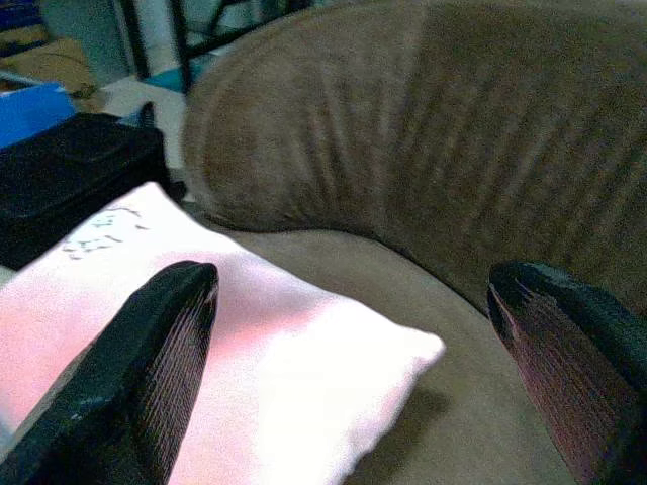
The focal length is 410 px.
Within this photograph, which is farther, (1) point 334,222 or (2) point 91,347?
(1) point 334,222

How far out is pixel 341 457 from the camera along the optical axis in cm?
26.1

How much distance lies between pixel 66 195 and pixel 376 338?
33.67 inches

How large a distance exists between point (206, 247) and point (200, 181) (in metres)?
0.250

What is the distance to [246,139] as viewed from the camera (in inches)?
22.78

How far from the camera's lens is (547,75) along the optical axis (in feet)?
1.537

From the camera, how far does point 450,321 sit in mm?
537

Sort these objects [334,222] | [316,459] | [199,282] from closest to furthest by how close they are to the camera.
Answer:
[199,282] → [316,459] → [334,222]

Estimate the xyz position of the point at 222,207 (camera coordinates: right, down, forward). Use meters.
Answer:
(-0.160, -0.050, 0.640)

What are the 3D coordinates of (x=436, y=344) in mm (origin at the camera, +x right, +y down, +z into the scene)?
(92, 87, 338)

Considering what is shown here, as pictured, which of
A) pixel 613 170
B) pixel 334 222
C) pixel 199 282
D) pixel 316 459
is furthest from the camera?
pixel 334 222

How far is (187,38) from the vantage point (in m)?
0.948

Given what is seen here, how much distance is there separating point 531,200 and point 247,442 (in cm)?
40.0

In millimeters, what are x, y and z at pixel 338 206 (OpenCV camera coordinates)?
(21, -51, 639)

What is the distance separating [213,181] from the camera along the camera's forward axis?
2.014 ft

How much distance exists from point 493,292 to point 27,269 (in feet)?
1.455

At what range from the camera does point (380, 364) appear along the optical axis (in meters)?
0.299

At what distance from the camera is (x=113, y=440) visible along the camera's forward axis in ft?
0.187

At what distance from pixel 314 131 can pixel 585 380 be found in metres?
0.541

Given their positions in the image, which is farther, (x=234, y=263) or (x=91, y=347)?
(x=234, y=263)

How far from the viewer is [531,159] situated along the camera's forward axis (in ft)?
1.547

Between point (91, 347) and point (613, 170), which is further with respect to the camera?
point (613, 170)

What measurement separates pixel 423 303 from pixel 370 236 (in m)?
0.151
